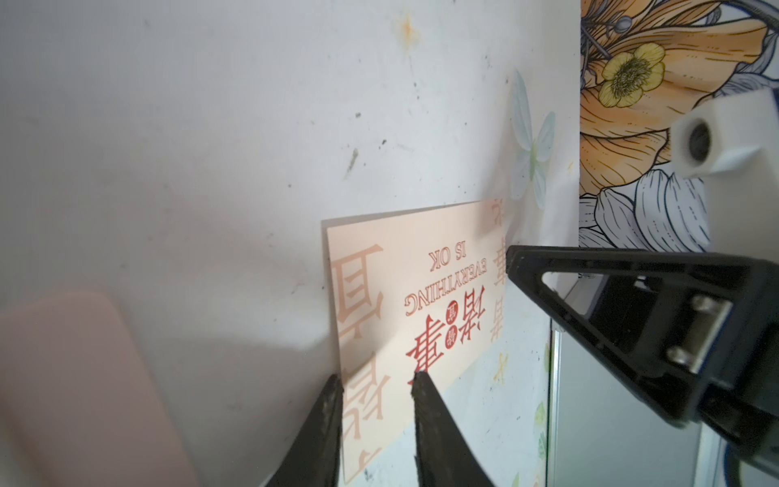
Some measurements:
> So if I just push forward from here, do I pass within 0.4 inches of the cream card?
no
> Moving forward 3 inches along where it's aimed, does the hand stay short of the cream card?
no
